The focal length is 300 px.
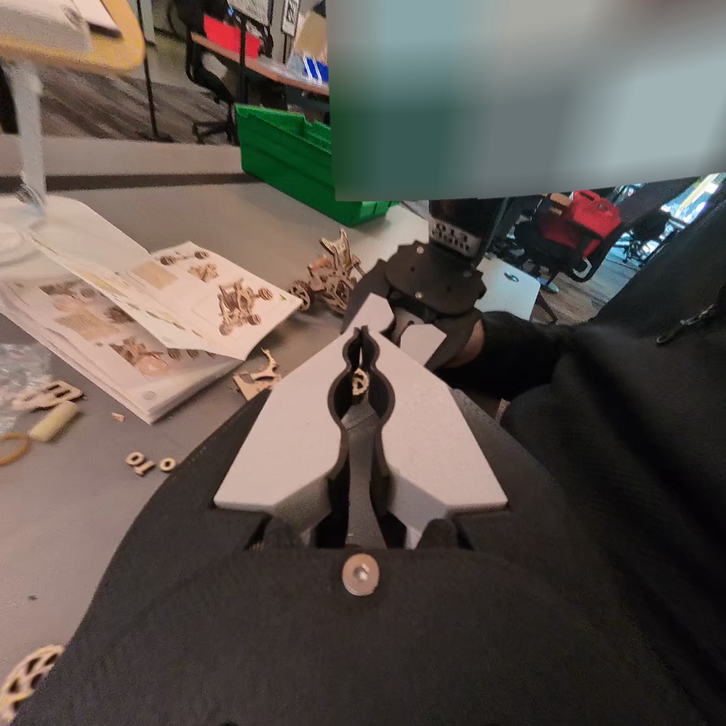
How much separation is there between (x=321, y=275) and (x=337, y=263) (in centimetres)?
2.5

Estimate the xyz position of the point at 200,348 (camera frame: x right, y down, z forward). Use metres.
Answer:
(-0.118, -0.011, 0.223)

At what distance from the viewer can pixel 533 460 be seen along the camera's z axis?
0.072 metres

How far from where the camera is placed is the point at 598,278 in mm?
3708

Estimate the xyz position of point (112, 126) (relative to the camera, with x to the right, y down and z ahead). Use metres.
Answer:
(-1.966, -1.853, 2.390)

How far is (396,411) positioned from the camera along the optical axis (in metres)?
0.087

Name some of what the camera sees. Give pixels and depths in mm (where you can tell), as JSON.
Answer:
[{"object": "wheel", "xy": [359, 381]}, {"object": "part-built wooden buggy", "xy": [334, 275], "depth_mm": 337}, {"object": "green bin", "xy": [290, 157], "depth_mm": 551}]

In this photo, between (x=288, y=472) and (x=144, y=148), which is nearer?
(x=288, y=472)

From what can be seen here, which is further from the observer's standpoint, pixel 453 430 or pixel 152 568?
pixel 453 430

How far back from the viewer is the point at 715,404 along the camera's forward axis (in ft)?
0.439

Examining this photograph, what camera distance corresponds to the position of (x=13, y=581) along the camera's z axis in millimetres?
143

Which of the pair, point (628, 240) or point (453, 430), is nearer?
point (453, 430)

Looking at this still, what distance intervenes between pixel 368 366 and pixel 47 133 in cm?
312.4

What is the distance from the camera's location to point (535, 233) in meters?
1.950

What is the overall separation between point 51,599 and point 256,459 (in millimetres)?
164

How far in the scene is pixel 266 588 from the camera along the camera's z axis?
0.048 metres

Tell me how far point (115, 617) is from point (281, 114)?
2.728 ft

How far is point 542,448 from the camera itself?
0.205m
